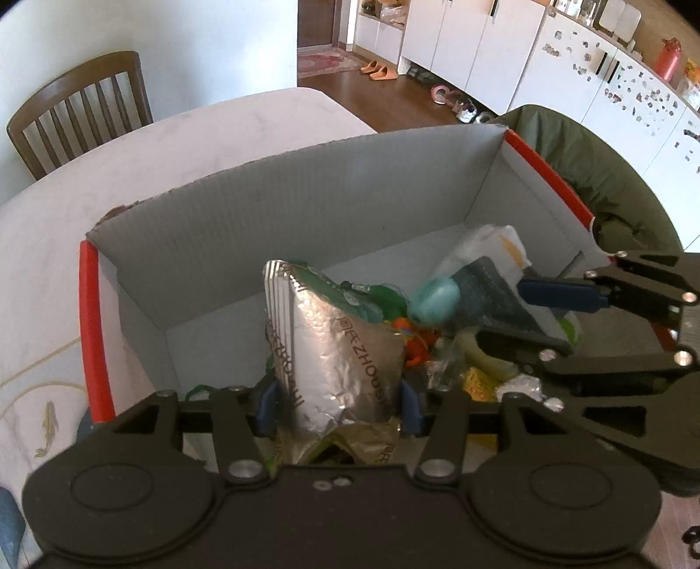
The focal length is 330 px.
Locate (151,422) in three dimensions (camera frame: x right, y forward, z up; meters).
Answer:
(-0.056, 0.079, -0.036)

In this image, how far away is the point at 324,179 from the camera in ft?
0.581

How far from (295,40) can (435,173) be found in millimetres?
1099

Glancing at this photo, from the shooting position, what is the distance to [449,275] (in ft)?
0.706

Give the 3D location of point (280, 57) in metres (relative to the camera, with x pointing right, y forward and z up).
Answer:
(-0.228, 0.921, 0.868)

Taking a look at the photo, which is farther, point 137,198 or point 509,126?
point 509,126

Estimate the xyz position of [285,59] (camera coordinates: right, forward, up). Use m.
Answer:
(-0.214, 0.940, 0.870)

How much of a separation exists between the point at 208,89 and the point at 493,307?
115.1 cm

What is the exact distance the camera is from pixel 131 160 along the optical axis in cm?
30.4

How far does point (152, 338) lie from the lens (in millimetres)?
181

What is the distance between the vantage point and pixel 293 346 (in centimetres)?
12.7

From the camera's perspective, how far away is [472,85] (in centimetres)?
158.1

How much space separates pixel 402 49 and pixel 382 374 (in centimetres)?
256.4

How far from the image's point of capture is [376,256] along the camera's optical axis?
0.845 feet

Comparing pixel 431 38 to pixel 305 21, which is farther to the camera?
pixel 305 21

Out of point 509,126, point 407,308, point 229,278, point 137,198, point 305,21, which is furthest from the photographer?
point 305,21

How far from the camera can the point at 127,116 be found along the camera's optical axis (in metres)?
0.704

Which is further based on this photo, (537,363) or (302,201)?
(302,201)

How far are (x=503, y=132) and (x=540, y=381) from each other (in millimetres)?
181

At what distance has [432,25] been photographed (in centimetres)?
150.7

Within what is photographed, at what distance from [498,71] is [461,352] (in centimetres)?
193.3

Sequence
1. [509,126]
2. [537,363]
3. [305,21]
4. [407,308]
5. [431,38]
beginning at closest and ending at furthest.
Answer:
[537,363]
[407,308]
[509,126]
[431,38]
[305,21]

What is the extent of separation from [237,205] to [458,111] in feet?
6.980
